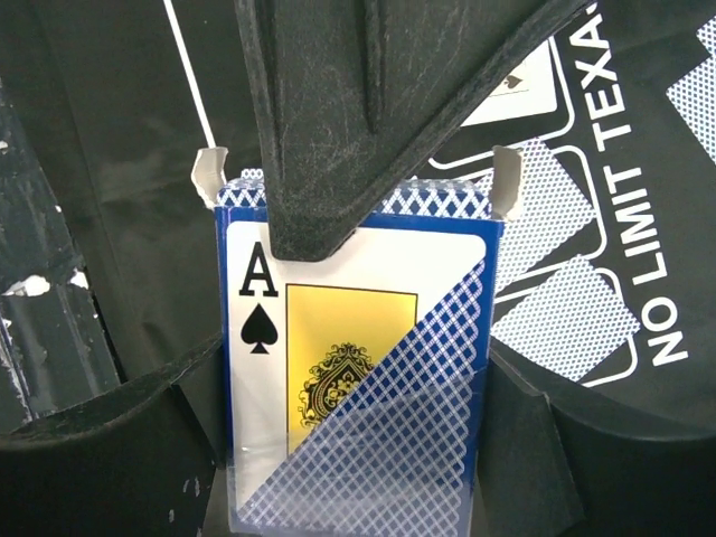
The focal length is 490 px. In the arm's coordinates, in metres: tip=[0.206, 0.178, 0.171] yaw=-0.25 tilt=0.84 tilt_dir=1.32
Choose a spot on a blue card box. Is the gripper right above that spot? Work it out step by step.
Blue card box: pixel (352, 369)
Going straight down, the gripper lands at: (351, 335)
Error right in the image ≈ 0.001 m
Error up in the image ≈ -0.003 m
Image right, in the arm's axes = (cos(yaw), sin(yaw)) = (cos(-0.25), sin(-0.25)) = (0.969, -0.247)
Image up, in the arm's axes = (-sin(yaw), cos(yaw)) = (0.247, 0.969)
Move = error right × image right + error up × image up = 0.001 × (0.969, -0.247) + (-0.003) × (0.247, 0.969) = (0.000, -0.003) m
Goal = tip + move = (0.206, 0.178) + (0.000, -0.003) = (0.206, 0.175) m
Distance to move = √(0.000² + (-0.003)²) = 0.003 m
Lined up (within 0.02 m)? 0.003 < 0.02, so yes
